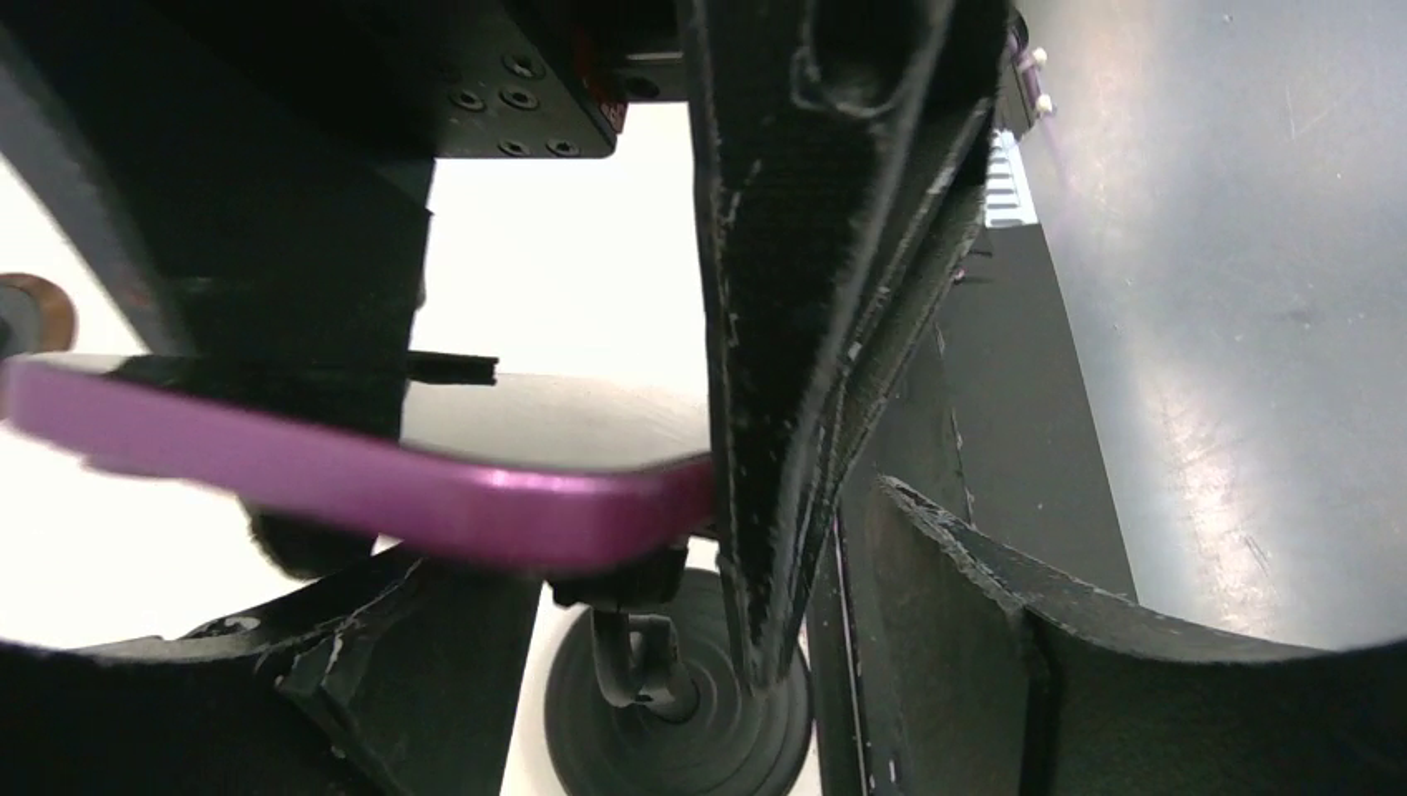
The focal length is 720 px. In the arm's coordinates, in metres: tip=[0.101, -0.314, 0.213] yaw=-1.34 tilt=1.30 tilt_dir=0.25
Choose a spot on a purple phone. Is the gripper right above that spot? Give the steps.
Purple phone: at (540, 473)
Where the gripper would land: (730, 620)
Gap right in the image ≈ -0.009 m
Gap up in the image ≈ -0.025 m, after correcting for the viewing angle (in raw pixels, the point is above the landing spot)
Image right, in the arm's axes = (cos(yaw), sin(yaw)) = (cos(-1.34), sin(-1.34)) = (0.229, -0.973)
Image up, in the arm's axes = (-sin(yaw), cos(yaw)) = (0.973, 0.229)
Move = gap right × image right + gap up × image up = -0.009 × (0.229, -0.973) + (-0.025) × (0.973, 0.229) = (-0.026, 0.003) m
Goal = tip + move = (0.101, -0.314) + (-0.026, 0.003) = (0.075, -0.311) m
Length of the move = √((-0.026)² + 0.003²) = 0.026 m
Lined up (within 0.02 m)? 0.026 ≥ 0.02, so no
